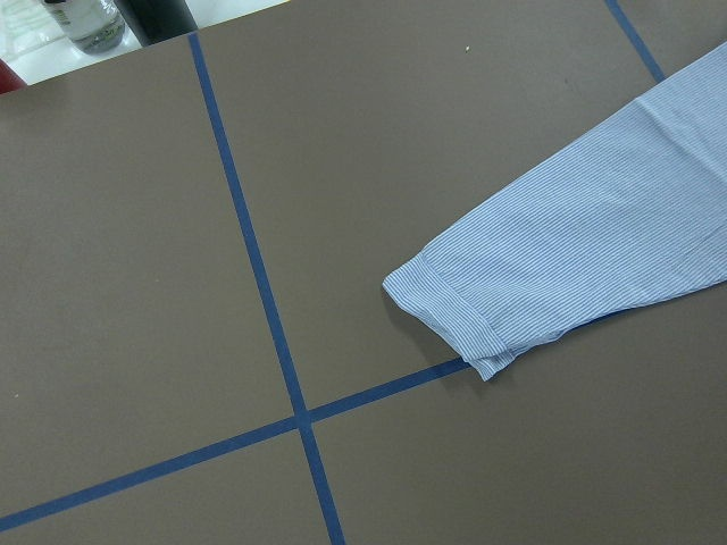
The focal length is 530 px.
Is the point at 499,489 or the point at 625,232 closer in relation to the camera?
the point at 499,489

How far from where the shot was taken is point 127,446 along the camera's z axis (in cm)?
41.8

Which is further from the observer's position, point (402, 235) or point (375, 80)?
point (375, 80)

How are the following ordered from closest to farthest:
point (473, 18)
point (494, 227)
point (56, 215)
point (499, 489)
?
point (499, 489), point (494, 227), point (56, 215), point (473, 18)

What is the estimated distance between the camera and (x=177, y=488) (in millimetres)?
405

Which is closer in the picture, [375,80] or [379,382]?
[379,382]

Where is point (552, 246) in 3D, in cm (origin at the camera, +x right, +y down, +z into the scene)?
(15.9, -2.4, 44.5)

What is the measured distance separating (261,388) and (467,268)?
195mm

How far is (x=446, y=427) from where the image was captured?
1.336 ft

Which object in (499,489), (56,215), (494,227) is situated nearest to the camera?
(499,489)

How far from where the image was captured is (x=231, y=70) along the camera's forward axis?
520 millimetres

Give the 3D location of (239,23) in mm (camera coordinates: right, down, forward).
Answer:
(-127, -257, 538)

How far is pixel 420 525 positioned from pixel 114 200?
0.383 metres

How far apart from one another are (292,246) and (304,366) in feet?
0.343

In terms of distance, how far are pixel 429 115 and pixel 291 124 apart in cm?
13.0

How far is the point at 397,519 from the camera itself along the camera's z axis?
38.9 cm

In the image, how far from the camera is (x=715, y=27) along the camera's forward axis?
50.1 cm

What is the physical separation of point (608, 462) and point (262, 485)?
0.259 metres

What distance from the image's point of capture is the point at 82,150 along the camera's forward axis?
504mm

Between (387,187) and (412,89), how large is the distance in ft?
0.347

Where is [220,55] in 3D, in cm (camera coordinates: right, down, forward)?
(-14.3, -22.0, 52.7)

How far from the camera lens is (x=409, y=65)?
0.509 m

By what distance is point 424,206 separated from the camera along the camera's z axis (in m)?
0.464
